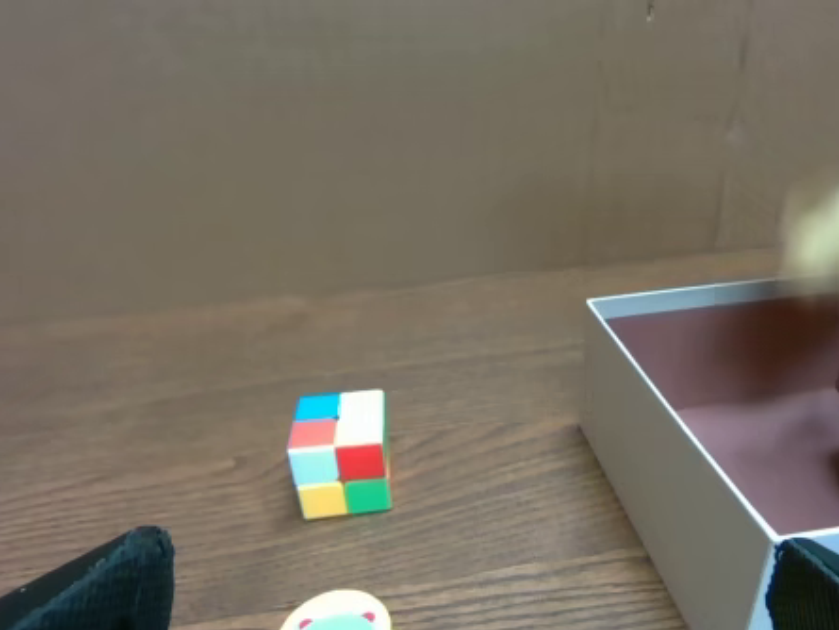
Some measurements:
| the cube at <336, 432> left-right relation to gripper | left |
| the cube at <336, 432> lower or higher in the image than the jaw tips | higher |
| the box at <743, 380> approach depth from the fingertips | 11.4 inches |
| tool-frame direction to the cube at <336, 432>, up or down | down |
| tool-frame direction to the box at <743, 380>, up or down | down |
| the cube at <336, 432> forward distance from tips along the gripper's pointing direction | 7.8 inches |
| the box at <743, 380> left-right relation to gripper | right |
